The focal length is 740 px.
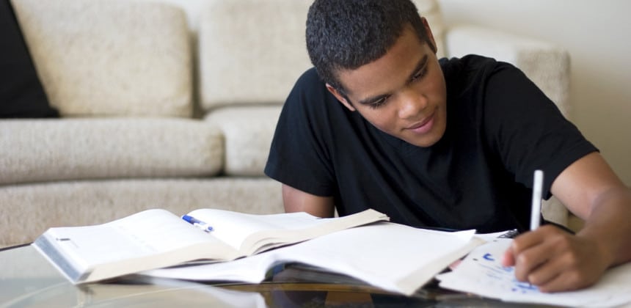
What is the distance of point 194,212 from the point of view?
100 cm

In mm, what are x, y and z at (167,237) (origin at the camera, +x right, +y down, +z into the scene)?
(-171, 97, 862)

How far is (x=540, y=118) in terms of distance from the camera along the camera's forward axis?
3.27 feet

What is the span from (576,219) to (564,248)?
1.73 metres

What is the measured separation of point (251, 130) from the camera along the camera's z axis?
6.70 ft

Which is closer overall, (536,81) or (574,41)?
(536,81)

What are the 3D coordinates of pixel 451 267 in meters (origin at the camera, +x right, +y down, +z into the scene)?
(0.14, 0.12, 0.76)

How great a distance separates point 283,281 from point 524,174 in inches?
15.8

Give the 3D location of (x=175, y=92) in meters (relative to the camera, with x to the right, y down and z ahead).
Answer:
(-0.46, -0.21, 2.47)

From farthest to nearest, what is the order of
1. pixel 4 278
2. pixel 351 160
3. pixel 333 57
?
pixel 351 160 > pixel 333 57 > pixel 4 278

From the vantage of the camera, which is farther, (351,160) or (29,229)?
(29,229)

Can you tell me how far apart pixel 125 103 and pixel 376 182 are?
4.62ft

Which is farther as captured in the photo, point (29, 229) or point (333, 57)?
point (29, 229)

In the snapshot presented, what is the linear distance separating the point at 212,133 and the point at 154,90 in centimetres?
49

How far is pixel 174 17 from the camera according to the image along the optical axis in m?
2.55

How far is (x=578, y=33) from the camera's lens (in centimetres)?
286

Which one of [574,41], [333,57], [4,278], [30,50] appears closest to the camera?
[4,278]

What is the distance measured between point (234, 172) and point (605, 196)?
1332mm

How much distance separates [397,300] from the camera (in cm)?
71

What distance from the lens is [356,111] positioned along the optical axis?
1.23 meters

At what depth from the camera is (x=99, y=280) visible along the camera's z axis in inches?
31.0

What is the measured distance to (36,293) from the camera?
818 mm

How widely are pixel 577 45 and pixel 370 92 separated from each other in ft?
6.94
